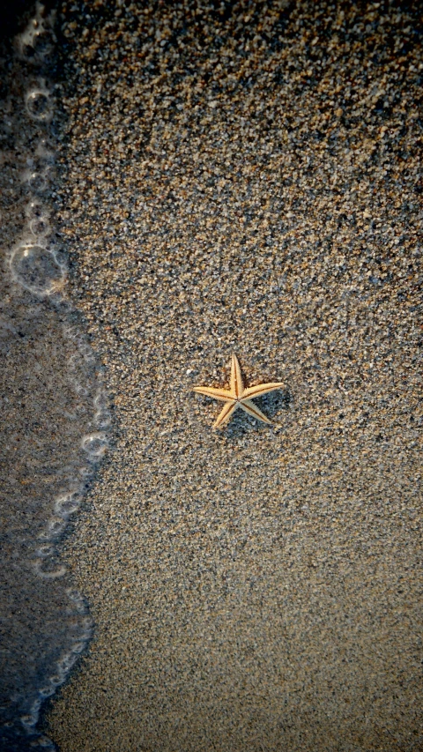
Let me know the depth of the starfish seen at (238, 396). -> It's 10.9 in away.
The starfish seen at (238, 396): how wide? -> roughly 2.1 in
